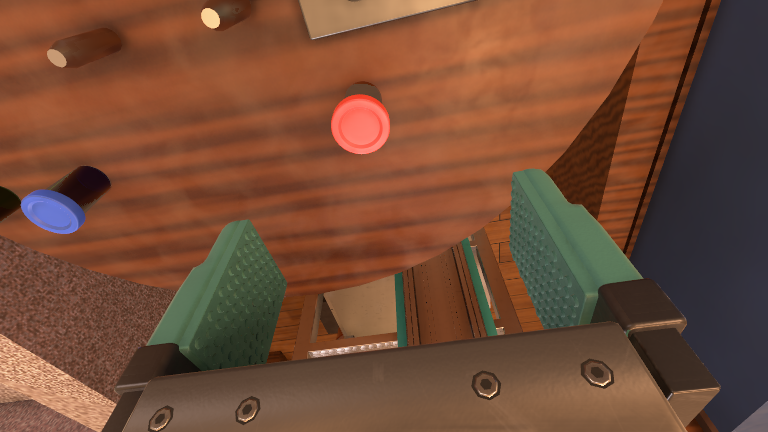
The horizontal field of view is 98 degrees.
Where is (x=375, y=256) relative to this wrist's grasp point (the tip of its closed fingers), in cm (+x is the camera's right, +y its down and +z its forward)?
(-1.0, 3.9, 25.6)

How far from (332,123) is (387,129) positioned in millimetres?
38

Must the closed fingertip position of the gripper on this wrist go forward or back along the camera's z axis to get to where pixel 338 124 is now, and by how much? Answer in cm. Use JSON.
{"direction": "forward", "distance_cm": 9.7}

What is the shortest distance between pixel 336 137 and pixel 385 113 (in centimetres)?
3.8

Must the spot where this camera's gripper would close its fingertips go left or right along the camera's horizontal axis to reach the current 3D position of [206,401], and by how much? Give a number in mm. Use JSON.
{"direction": "left", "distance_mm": 35}

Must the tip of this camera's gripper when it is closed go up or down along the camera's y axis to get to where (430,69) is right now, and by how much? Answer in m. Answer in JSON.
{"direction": "up", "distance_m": 0.120}

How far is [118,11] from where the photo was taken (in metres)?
0.233

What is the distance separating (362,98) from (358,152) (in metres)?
0.039

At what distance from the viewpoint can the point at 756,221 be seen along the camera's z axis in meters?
0.563

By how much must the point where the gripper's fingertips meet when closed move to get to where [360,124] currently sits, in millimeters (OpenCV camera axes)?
(-17, -70, 99)

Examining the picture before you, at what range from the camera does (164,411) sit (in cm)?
6.5

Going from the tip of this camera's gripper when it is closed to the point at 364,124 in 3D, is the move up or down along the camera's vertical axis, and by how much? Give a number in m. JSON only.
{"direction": "up", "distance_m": 0.070}

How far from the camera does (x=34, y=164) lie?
0.307m

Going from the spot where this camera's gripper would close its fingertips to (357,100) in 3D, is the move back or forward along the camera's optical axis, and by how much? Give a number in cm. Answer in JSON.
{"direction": "forward", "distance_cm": 8.7}

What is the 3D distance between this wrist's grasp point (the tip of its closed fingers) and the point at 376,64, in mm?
176

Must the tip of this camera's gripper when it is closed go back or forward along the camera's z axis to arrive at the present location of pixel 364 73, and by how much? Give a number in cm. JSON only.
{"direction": "forward", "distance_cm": 13.0}

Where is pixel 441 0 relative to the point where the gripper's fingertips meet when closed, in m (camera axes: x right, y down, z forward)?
(0.038, -0.151, 0.093)

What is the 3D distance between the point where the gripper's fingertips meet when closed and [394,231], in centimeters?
23.2

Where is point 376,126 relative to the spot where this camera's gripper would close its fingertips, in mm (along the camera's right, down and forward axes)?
(-6, -69, 100)

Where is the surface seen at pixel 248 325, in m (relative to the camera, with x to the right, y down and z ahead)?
(-0.045, 0.036, 0.111)
